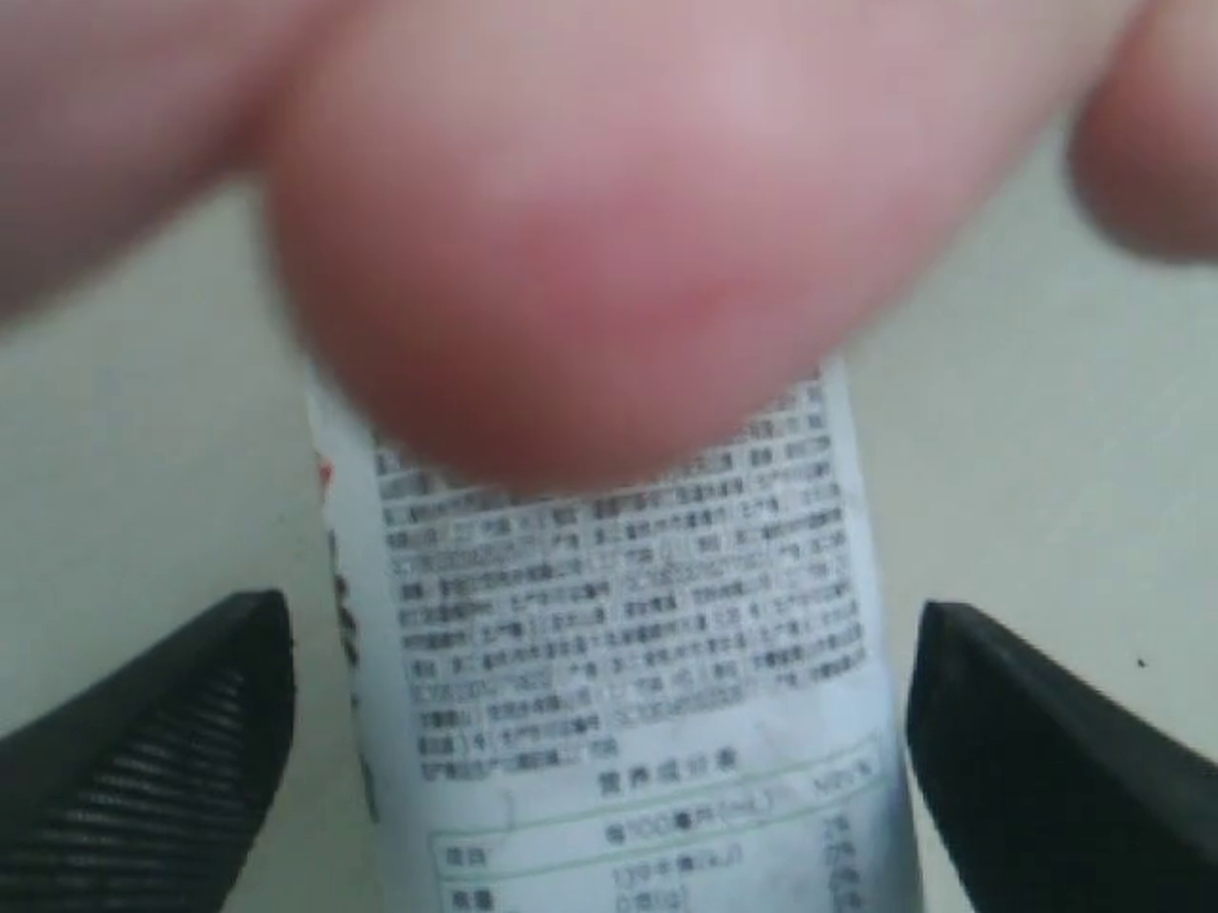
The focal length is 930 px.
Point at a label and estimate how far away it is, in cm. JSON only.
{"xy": [623, 699], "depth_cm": 9.1}
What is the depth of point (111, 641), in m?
0.145
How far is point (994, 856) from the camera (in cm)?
9.8
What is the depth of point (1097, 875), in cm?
8.0
